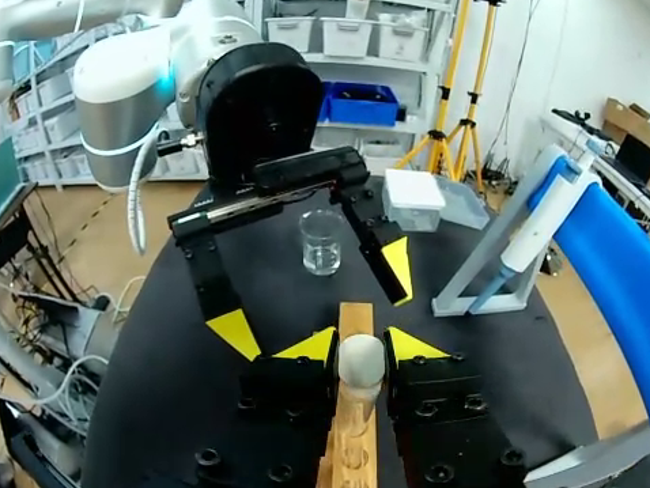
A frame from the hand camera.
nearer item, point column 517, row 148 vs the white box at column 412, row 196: the white box at column 412, row 196
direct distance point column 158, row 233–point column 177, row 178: 22 in
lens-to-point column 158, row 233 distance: 66 in
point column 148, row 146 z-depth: 9 in
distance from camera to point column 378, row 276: 7 in
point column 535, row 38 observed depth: 56 in
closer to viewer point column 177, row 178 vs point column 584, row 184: point column 584, row 184
